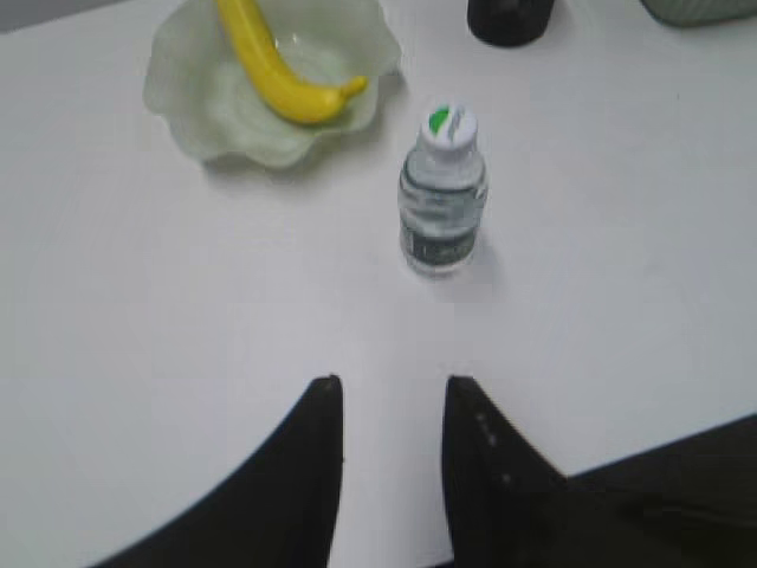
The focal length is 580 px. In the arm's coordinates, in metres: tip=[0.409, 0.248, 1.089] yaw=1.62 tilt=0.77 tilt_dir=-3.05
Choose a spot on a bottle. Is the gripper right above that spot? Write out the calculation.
Bottle: pixel (441, 208)
Spot straight below the gripper: (401, 480)
Offset right in the picture ~ 0.027 m
Offset up in the picture ~ 0.152 m
Picture right, in the arm's axes = (cos(yaw), sin(yaw)) = (cos(1.62), sin(1.62)) = (-0.049, 0.999)
Picture up, in the arm's axes = (-sin(yaw), cos(yaw)) = (-0.999, -0.049)
Move = offset right * picture right + offset up * picture up = 0.027 * (-0.049, 0.999) + 0.152 * (-0.999, -0.049) = (-0.153, 0.020) m
Goal = tip + move = (0.409, 0.248) + (-0.153, 0.020) = (0.256, 0.268) m
Distance to move = sqrt((-0.153)**2 + 0.020**2) = 0.154 m
Lined up (within 0.02 m)? 0.154 >= 0.02, so no
